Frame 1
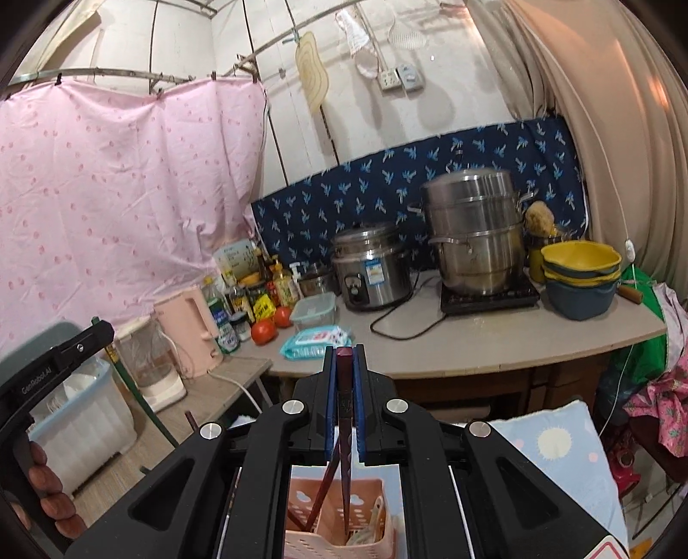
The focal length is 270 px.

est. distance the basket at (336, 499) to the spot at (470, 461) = 24 cm
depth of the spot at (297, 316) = 82 cm
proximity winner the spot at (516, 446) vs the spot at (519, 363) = the spot at (516, 446)
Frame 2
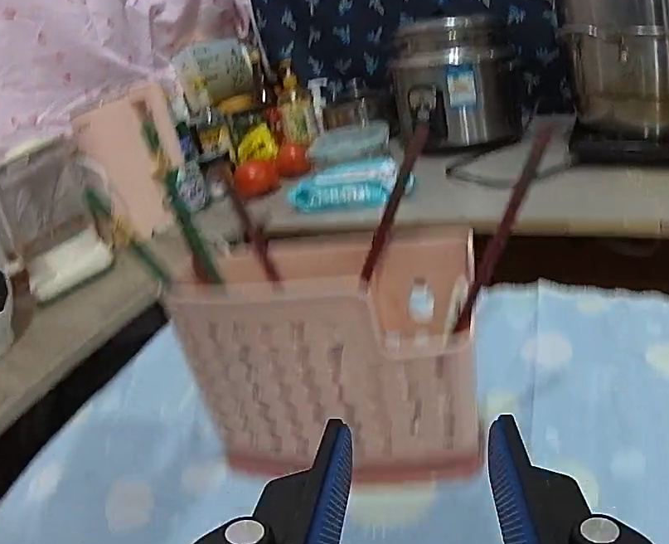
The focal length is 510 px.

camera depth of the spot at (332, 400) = 29 cm
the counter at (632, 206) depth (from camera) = 57 cm
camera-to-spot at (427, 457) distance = 30 cm
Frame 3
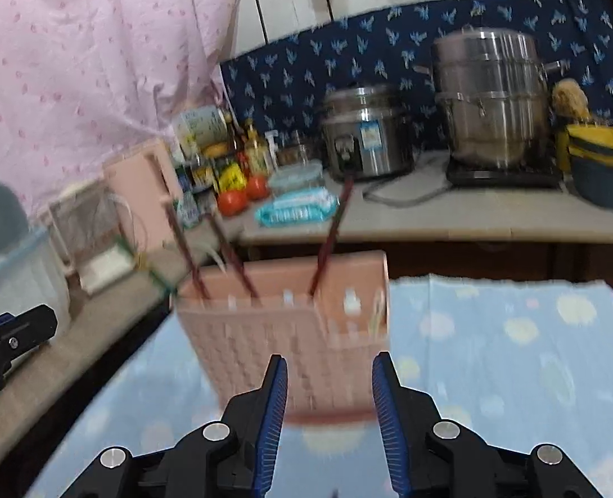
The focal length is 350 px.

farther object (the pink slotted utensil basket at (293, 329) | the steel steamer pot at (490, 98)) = the steel steamer pot
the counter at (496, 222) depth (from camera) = 57 cm
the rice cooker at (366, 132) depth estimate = 86 cm
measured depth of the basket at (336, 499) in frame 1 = 21 cm
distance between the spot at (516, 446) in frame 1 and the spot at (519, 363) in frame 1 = 19 cm
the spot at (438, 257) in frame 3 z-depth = 70 cm
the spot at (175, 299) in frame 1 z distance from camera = 61 cm
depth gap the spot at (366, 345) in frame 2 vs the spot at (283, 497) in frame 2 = 18 cm
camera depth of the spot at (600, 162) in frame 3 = 47 cm
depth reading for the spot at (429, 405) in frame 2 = 28 cm
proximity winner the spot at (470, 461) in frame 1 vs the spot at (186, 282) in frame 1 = the spot at (470, 461) in frame 1
